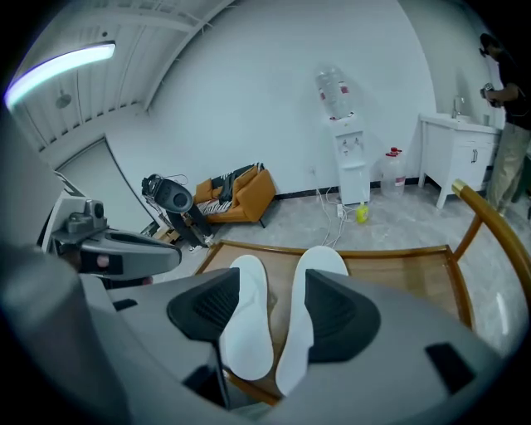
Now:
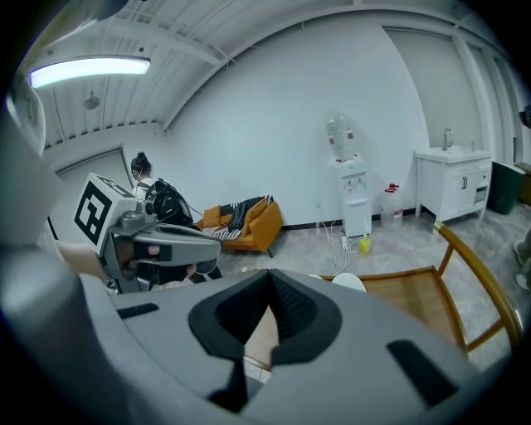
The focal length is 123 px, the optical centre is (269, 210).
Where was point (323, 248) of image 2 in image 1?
[316, 217]
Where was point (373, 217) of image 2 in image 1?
[372, 184]
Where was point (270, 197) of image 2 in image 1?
[260, 164]
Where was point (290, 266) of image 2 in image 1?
[282, 237]
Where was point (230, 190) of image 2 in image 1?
[220, 161]
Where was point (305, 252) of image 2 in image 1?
[298, 221]
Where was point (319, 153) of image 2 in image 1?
[310, 112]
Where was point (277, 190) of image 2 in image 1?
[268, 157]
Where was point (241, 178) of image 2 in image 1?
[228, 146]
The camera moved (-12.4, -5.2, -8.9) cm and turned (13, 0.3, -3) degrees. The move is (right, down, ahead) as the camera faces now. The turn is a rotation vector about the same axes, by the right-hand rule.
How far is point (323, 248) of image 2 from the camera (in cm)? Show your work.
In image 1: (316, 217)
Lens distortion: small
Without the rotation = (316, 217) rotated by (-13, -0.3, 3) degrees = (316, 248)
Disparity in x = 316 - 323 = -7 px, too small to triangulate
Depth ~ 136.0 cm
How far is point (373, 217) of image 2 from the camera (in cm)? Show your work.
In image 1: (372, 184)
Lens distortion: too large to triangulate
Depth ~ 135.3 cm
